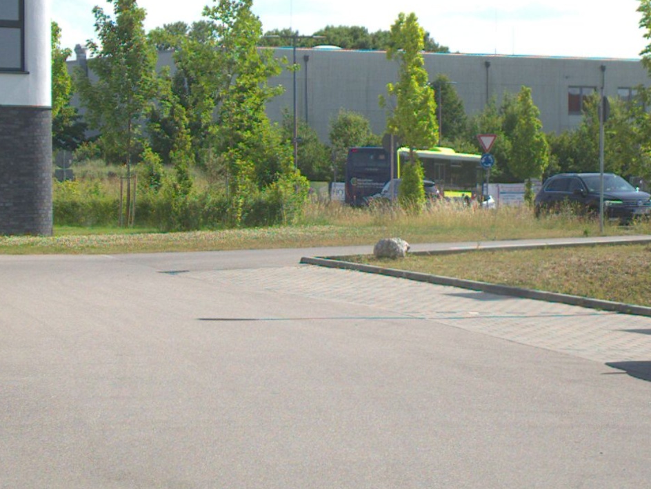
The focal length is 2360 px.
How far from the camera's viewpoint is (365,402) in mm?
14783

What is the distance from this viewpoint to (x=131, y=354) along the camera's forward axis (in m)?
18.3

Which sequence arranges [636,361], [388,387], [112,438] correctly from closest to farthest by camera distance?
[112,438]
[388,387]
[636,361]

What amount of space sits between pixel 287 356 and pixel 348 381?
240 centimetres

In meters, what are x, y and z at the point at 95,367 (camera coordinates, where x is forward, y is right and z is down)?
(16.89, -1.65, 0.87)

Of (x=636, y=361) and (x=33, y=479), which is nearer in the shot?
(x=33, y=479)

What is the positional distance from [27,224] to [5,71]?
10.9ft

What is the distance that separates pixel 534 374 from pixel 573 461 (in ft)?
17.3

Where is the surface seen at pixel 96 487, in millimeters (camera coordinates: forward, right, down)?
(10755, -1041, 1100)

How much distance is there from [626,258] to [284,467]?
27686mm

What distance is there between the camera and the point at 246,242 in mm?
44349

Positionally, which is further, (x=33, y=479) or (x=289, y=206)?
(x=289, y=206)

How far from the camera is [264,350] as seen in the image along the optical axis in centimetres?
1898

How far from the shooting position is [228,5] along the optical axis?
181 feet

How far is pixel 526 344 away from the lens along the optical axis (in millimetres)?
20850

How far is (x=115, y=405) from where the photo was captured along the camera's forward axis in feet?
46.7

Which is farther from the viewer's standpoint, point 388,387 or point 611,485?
point 388,387

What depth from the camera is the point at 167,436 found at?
12750mm

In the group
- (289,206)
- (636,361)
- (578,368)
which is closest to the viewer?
(578,368)

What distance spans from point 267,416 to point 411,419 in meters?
0.85

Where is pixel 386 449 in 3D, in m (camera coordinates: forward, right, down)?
(12.37, 0.32, 1.06)

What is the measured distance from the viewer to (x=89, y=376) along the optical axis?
16098 mm

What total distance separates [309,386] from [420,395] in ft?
2.57
